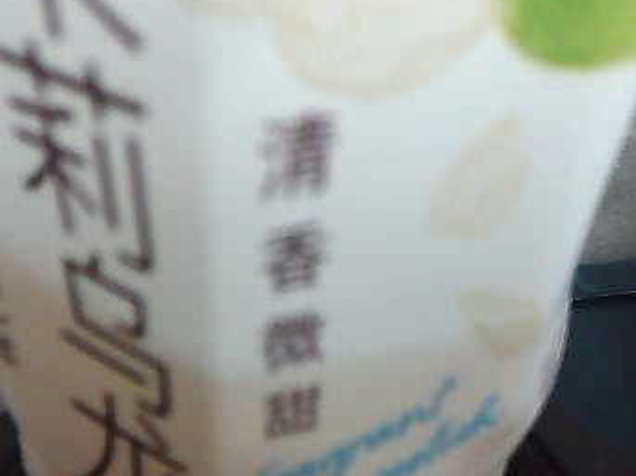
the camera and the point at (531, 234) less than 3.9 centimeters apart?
No.
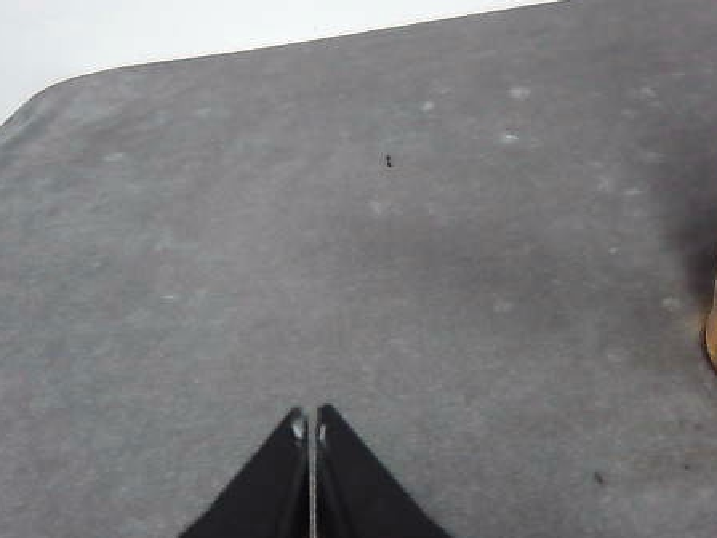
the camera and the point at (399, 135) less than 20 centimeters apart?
No.
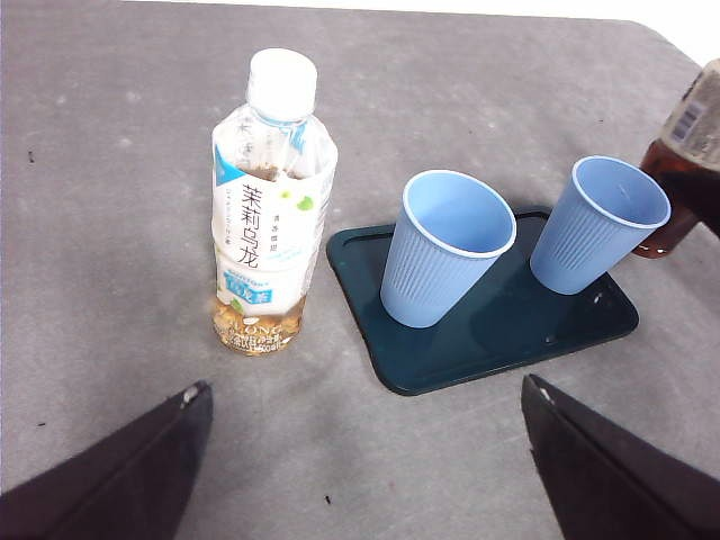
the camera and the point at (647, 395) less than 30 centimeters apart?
No.
